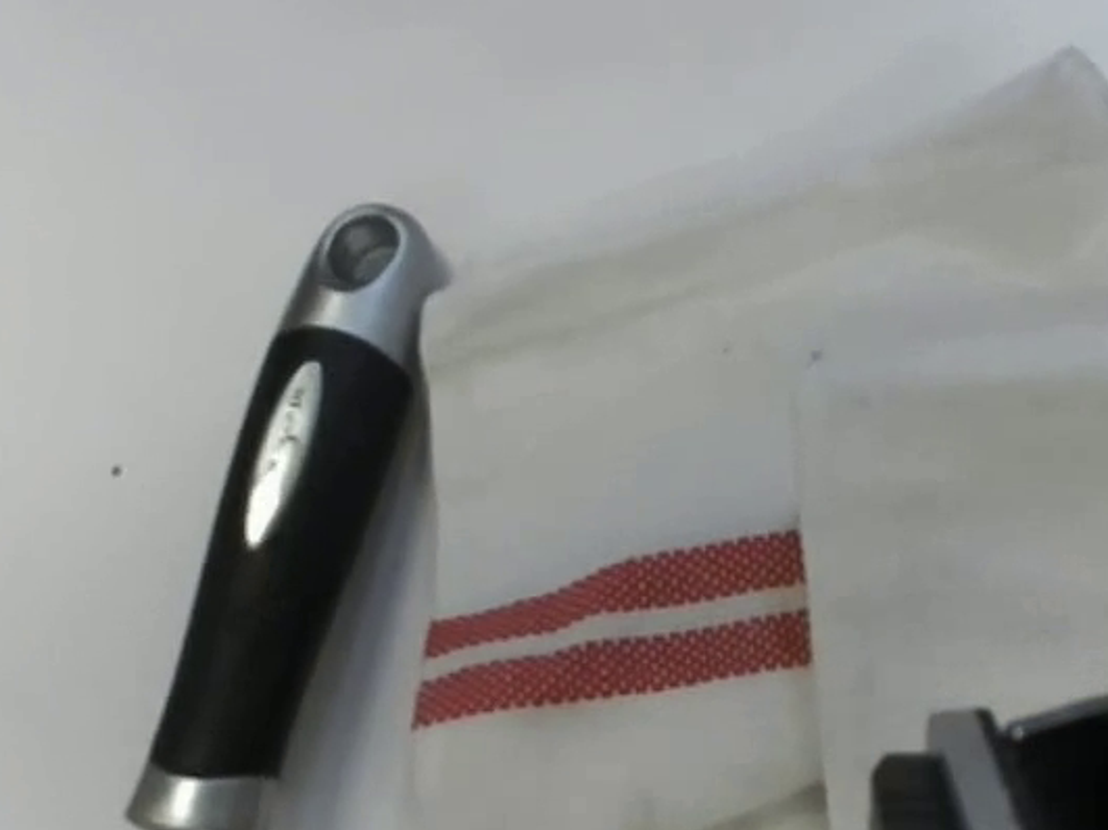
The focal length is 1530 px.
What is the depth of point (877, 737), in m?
0.234
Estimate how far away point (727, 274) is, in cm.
27.4
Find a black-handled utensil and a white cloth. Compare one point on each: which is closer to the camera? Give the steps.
Black-handled utensil: at (339, 388), depth ≈ 28.3 cm
White cloth: at (877, 476), depth ≈ 23.5 cm
Depths: 23.5 < 28.3
Closer: white cloth
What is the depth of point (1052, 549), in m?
0.232
